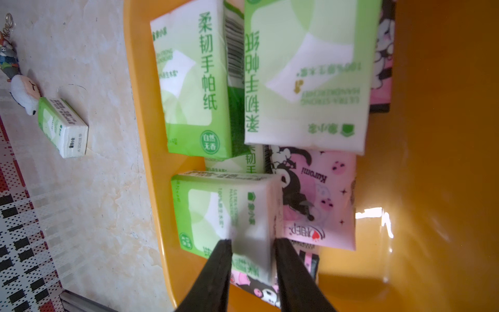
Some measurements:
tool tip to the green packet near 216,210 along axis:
1.6 cm
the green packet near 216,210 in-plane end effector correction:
left 2.0 cm and up 1.4 cm
